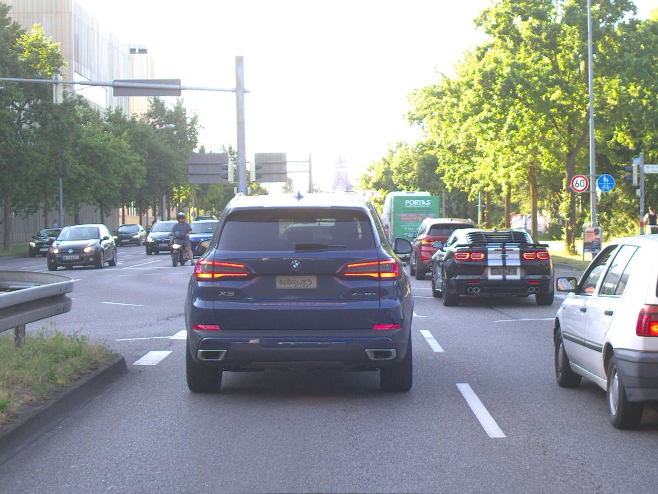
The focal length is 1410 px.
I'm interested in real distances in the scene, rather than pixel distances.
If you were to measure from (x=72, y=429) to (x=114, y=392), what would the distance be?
1.92m

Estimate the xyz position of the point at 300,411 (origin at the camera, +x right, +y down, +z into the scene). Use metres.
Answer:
(-0.23, 1.34, 11.54)

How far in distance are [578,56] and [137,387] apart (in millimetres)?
43473

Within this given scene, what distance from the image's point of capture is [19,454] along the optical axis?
29.9 feet

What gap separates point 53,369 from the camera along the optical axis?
12160 mm

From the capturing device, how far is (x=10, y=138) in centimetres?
6697

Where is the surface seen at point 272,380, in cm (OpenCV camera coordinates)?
(-46, 109, 1153)

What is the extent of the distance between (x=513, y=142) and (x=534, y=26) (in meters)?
5.85

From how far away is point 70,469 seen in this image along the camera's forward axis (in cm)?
894

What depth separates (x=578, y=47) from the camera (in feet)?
168

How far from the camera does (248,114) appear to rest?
41123 millimetres

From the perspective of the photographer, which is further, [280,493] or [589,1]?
[589,1]

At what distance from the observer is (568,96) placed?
53244 millimetres

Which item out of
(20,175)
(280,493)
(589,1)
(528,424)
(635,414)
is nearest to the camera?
(280,493)

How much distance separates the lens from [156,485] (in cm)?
839

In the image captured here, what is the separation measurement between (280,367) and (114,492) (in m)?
2.99

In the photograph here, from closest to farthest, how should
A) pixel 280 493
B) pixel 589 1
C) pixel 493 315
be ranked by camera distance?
pixel 280 493 < pixel 493 315 < pixel 589 1

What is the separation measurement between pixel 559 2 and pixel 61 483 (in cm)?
4561

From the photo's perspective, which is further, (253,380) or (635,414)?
(253,380)

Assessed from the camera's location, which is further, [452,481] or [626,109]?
[626,109]

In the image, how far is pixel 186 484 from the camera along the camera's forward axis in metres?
8.45

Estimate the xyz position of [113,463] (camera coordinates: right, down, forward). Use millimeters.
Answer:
(-1401, 1397, 9184)

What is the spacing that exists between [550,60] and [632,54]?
294 cm
